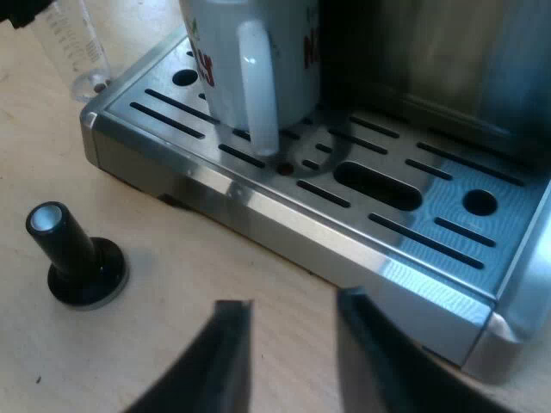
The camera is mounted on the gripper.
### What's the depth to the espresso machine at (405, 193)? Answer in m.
0.316 m

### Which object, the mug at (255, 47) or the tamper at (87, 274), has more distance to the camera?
the tamper

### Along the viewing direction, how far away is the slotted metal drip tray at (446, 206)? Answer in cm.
30.3 cm

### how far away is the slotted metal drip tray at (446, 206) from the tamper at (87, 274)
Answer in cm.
22.4 cm

